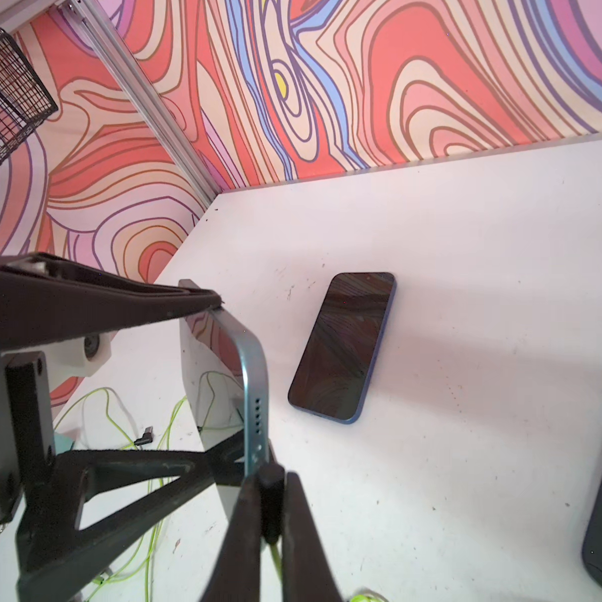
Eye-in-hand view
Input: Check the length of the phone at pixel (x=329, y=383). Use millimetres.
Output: 151 millimetres
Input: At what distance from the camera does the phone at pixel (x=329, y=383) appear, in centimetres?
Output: 30.6 centimetres
